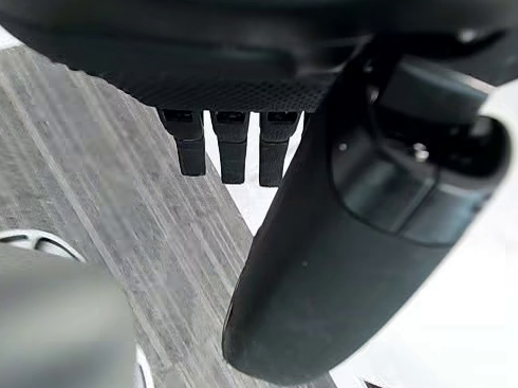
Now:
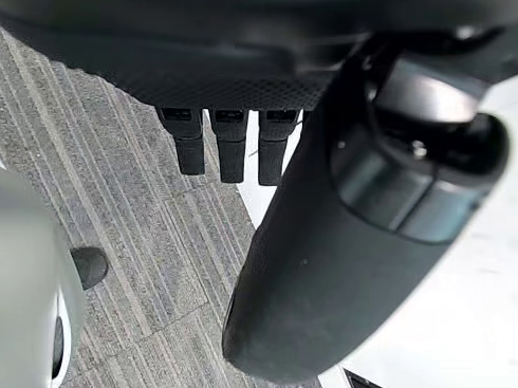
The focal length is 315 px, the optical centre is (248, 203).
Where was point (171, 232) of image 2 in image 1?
[181, 261]
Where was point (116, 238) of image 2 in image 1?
[130, 274]
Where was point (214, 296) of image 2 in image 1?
hidden
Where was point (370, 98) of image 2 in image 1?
on the gripper
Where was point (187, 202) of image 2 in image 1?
[193, 231]
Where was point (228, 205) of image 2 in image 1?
[233, 229]
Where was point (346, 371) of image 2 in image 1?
[368, 384]
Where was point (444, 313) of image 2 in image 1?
[454, 318]
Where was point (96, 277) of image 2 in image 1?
hidden
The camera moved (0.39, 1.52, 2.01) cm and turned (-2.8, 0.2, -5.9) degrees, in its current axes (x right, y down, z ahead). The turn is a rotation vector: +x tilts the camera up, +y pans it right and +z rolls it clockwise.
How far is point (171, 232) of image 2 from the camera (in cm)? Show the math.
In image 1: (181, 261)
Lens distortion: small
With the camera's turn undone = (181, 261) rotated by (2.8, -0.2, 5.9) degrees = (176, 238)
Disparity in y = 238 - 232 = 6 px, too small to triangulate
Estimated depth ≈ 60.6 cm
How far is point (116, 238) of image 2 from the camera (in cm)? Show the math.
In image 1: (130, 274)
Lens distortion: small
With the camera's turn undone = (130, 274) rotated by (2.8, -0.2, 5.9) degrees = (124, 246)
Disparity in x = 124 - 116 = 8 px, too small to triangulate
Estimated depth ≈ 56.9 cm
